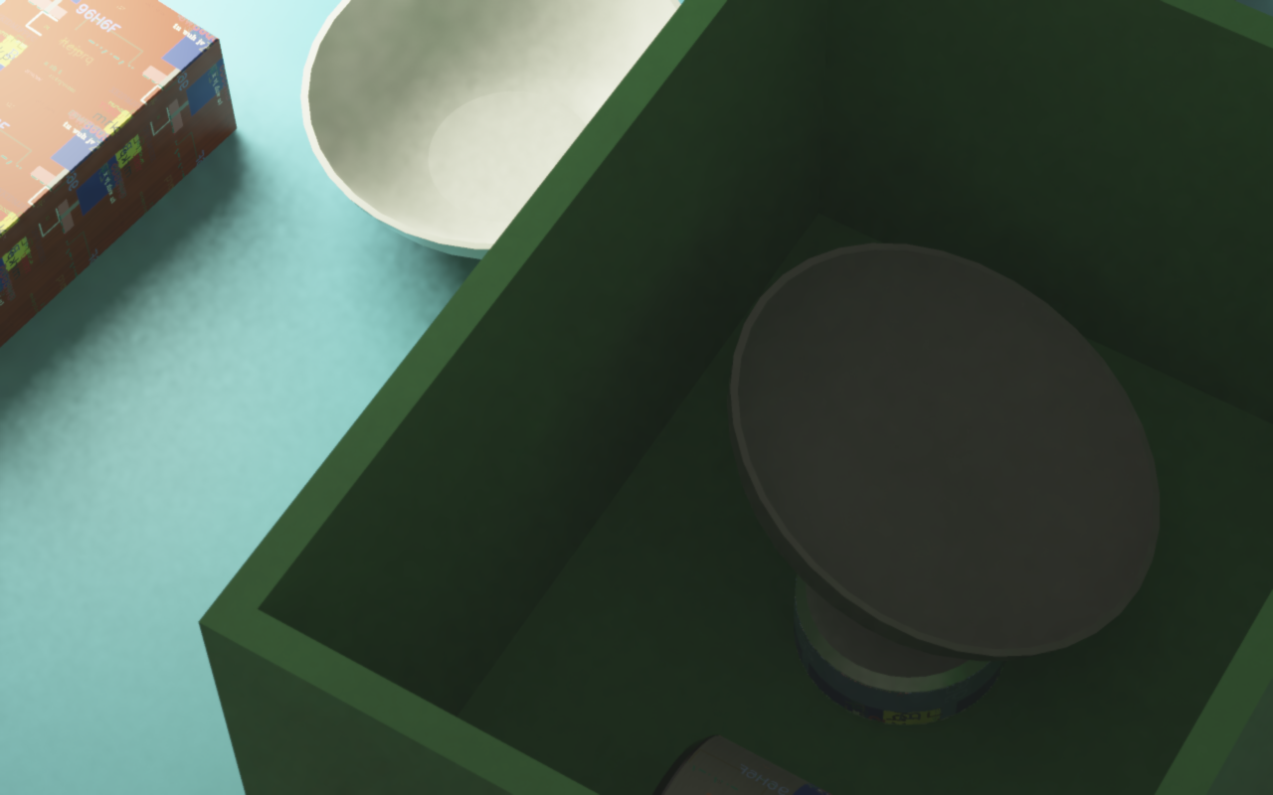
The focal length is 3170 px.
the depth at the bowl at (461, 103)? That's 1.4 m.
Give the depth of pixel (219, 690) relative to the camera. Close to 1.0 m.
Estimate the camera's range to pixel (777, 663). I'd say 1.2 m.
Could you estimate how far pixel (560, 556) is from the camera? Estimated at 1.3 m.
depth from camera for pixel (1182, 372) Maybe 1.3 m.
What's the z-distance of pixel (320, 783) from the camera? Looks like 1.1 m.
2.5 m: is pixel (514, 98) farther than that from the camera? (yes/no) no
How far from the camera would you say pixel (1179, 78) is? 1.2 m from the camera.
